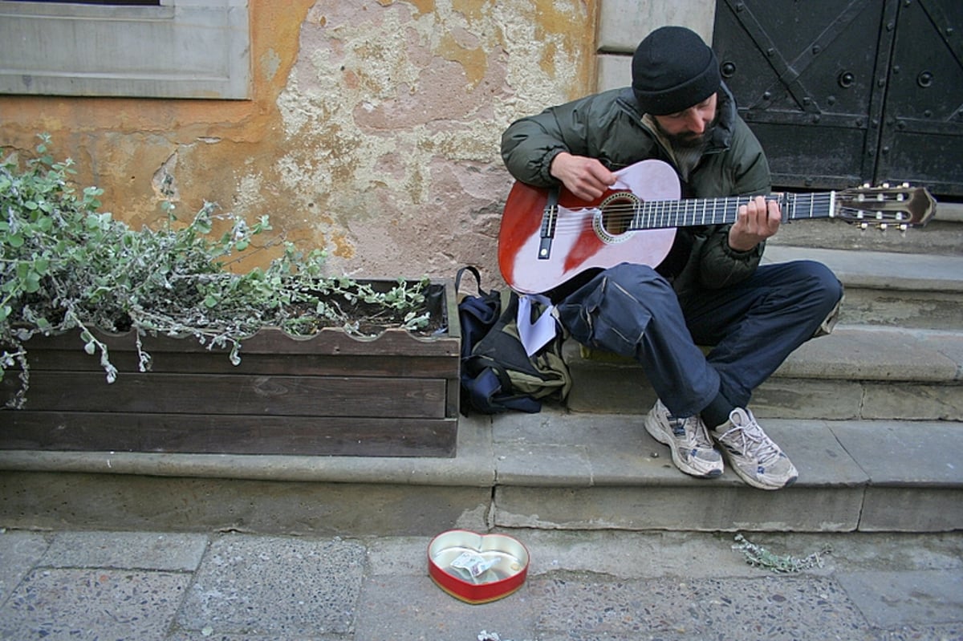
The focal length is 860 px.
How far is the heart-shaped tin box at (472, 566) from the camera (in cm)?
237.5
